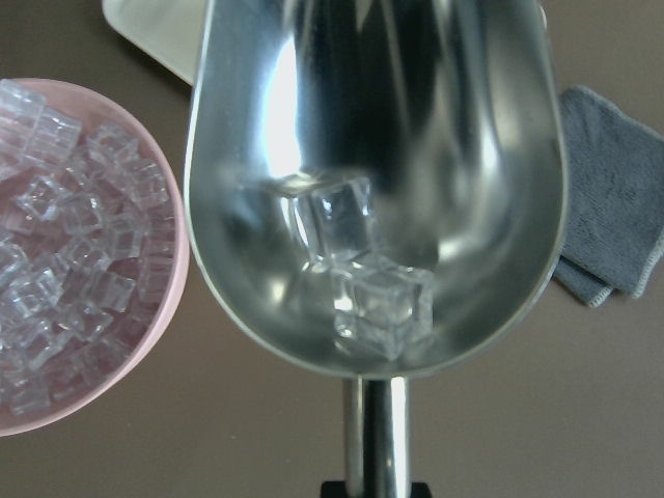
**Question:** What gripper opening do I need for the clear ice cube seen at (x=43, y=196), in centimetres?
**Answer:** 2.4 cm.

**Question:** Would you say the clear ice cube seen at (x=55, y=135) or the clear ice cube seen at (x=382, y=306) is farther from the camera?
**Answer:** The clear ice cube seen at (x=55, y=135).

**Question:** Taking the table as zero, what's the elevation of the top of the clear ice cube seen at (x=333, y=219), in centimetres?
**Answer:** 20.5 cm.

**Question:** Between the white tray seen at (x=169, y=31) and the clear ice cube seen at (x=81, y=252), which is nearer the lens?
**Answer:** The clear ice cube.

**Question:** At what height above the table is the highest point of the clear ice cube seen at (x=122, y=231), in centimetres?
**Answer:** 5.0 cm.

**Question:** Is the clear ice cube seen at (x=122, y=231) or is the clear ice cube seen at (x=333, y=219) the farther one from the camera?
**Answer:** The clear ice cube seen at (x=122, y=231).

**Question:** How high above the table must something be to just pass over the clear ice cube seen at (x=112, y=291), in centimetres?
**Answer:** 5.2 cm.

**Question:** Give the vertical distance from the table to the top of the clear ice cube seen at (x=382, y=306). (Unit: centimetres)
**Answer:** 21.1 cm.

